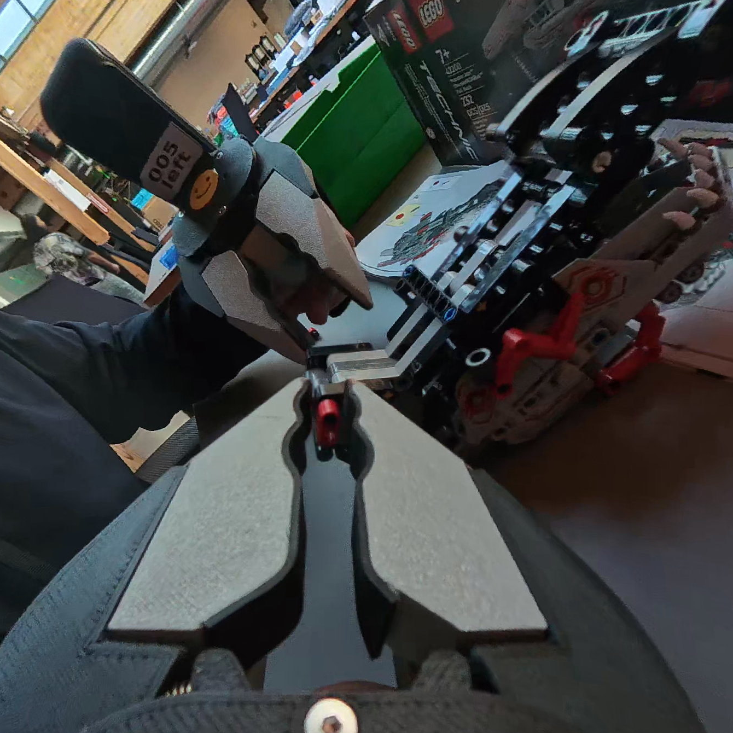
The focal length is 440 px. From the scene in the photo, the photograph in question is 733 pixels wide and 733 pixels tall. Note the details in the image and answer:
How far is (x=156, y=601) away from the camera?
0.060 metres

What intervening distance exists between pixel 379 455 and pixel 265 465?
0.026 metres

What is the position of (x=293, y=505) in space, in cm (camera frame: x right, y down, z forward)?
(-1.4, 2.8, 8.2)

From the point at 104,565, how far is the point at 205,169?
268mm

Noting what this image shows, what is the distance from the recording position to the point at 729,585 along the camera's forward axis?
0.408 feet

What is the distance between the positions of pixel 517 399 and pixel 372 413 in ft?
0.279

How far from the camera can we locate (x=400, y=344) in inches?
7.20

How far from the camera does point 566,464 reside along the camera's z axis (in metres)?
0.179

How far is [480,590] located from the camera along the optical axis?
0.067 m

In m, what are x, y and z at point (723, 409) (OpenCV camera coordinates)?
(0.120, 0.017, 0.159)

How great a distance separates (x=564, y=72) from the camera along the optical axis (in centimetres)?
17.3

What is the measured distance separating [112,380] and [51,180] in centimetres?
549.6

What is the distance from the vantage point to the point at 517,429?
0.185 meters

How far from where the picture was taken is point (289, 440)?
0.102 meters

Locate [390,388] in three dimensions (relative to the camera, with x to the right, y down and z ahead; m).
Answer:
(0.008, 0.010, 0.168)

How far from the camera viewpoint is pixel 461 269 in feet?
0.593
